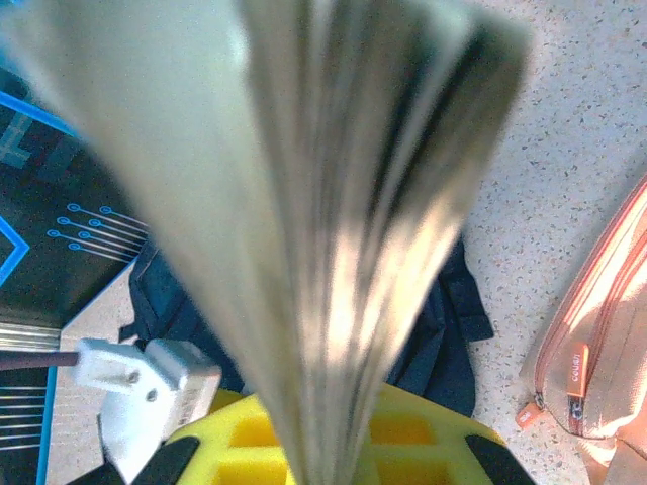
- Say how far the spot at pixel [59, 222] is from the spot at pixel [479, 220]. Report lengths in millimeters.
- Approx. 610 millimeters
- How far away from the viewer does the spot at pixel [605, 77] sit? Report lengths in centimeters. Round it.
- Approx. 28 centimeters
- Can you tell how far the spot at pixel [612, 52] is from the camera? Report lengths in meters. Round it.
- Approx. 0.29 meters
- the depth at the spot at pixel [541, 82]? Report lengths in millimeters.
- Approx. 314 millimeters
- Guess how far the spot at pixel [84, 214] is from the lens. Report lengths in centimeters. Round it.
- Approx. 61 centimeters
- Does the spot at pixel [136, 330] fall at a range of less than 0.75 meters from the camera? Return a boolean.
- True
